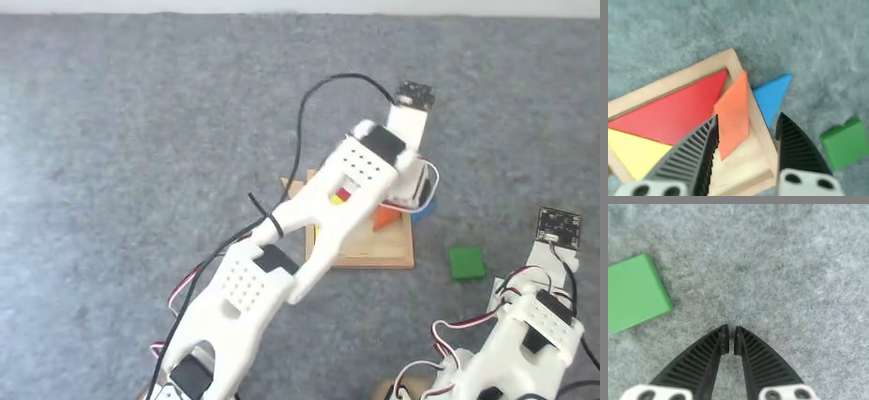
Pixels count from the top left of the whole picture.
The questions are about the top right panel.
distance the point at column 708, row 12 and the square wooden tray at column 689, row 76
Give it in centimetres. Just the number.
4.2

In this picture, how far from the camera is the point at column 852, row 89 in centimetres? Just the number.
14.5

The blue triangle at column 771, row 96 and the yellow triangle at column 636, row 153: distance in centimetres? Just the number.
10.8

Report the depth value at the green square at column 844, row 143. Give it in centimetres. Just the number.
15.0

